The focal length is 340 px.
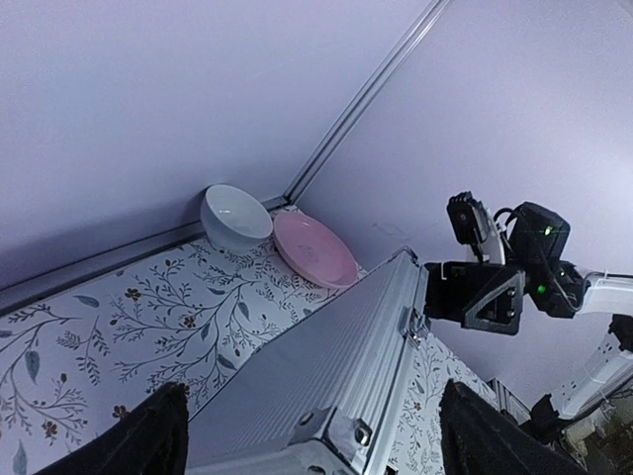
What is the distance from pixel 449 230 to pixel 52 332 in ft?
2.449

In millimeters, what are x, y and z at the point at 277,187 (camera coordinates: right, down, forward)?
(-81, -103, 759)

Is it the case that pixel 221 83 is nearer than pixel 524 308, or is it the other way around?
pixel 221 83

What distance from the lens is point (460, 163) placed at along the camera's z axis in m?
0.687

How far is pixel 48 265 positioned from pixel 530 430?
86.5 centimetres

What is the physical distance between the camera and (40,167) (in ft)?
0.702

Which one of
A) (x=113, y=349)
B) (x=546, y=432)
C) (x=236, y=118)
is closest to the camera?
(x=113, y=349)

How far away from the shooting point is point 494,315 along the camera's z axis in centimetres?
28.9

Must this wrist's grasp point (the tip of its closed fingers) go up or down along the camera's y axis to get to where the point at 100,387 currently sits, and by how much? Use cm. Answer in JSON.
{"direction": "down", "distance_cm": 9.1}

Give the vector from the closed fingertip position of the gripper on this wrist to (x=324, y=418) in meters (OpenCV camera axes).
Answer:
(0.003, 0.007, 0.003)

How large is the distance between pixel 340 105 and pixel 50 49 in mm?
603

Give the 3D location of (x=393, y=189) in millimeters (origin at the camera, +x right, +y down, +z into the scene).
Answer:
(184, -101, 761)

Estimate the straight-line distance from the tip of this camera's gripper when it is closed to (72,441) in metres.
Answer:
0.255

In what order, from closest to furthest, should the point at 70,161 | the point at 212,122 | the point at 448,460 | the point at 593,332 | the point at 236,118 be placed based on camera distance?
the point at 448,460 < the point at 70,161 < the point at 212,122 < the point at 236,118 < the point at 593,332

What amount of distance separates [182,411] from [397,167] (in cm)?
72.6

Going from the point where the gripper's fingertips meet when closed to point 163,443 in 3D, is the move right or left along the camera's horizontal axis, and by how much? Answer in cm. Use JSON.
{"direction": "left", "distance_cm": 4.2}

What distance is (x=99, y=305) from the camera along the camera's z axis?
30.8 centimetres

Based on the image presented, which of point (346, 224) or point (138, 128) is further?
point (346, 224)

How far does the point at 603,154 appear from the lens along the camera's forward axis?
541 millimetres

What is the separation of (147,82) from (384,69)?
57.2cm

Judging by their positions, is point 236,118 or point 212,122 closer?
point 212,122

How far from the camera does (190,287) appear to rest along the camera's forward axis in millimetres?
415

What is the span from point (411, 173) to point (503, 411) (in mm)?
621

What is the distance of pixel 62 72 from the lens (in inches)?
6.98

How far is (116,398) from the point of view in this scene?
0.821 feet

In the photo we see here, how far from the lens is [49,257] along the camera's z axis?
0.939ft

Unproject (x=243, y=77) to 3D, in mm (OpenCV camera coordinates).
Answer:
(-82, -184, 365)
